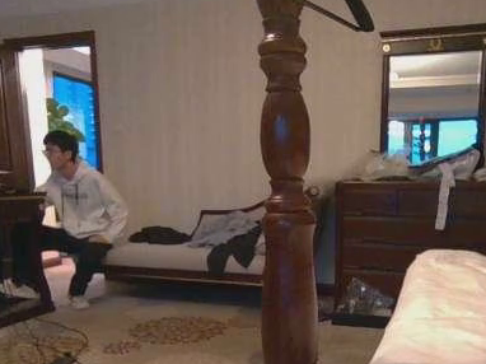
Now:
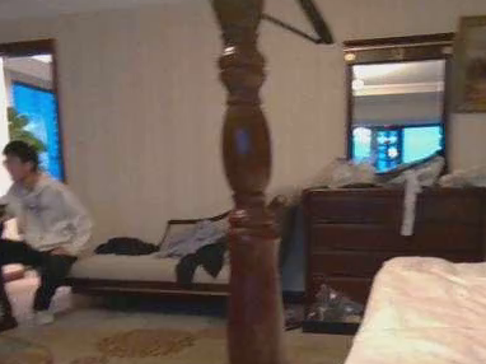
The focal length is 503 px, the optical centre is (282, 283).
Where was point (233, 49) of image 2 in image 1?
[274, 35]
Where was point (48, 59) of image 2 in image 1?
[88, 51]
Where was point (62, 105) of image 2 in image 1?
[100, 96]
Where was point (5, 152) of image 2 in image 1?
[45, 141]
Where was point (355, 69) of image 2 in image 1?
[392, 60]
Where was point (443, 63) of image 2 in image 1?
[482, 54]
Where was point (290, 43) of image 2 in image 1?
[326, 34]
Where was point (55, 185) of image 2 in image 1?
[92, 174]
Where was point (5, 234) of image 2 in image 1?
[45, 221]
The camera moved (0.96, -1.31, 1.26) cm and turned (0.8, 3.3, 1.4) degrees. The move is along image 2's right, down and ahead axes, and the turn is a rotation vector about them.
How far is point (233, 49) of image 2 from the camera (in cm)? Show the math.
Match in image 1: (274, 35)
Lens distortion: small
Without the rotation = (274, 35) rotated by (-0.8, -3.3, -1.4) degrees = (239, 44)
Parallax in x = 239 - 233 = 6 px, too small to triangulate
Depth ≈ 73.6 cm
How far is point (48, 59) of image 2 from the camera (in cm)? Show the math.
Match in image 1: (88, 51)
Lens distortion: small
Without the rotation = (88, 51) rotated by (-0.8, -3.3, -1.4) degrees = (50, 59)
Parallax in x = 50 - 48 = 2 px, too small to triangulate
Depth ≈ 414.5 cm
